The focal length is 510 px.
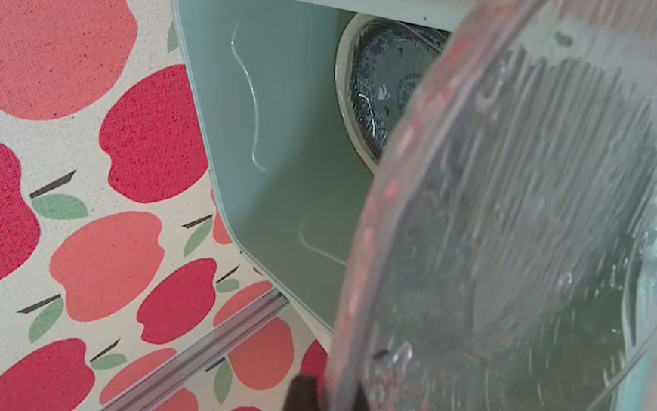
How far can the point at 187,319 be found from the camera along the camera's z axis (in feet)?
2.89

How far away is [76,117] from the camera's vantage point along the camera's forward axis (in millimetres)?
469

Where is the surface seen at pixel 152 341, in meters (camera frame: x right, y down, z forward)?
(-0.278, 0.193, 0.847)

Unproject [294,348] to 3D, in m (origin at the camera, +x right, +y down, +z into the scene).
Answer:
(-0.064, 0.241, 1.013)

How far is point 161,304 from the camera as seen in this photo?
2.598 ft

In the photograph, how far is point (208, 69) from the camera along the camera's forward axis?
1.359 ft

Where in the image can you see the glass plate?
(609, 149)

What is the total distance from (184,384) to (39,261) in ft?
1.45

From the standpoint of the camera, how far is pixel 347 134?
0.54 metres

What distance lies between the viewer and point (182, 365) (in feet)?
3.08

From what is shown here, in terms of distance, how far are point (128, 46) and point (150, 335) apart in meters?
0.50

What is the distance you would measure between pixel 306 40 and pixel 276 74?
0.04m

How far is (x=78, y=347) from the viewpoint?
72.2 cm

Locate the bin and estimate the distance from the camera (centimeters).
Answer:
(256, 117), 46.1 centimeters

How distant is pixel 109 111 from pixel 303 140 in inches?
7.63

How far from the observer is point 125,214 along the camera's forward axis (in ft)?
1.99
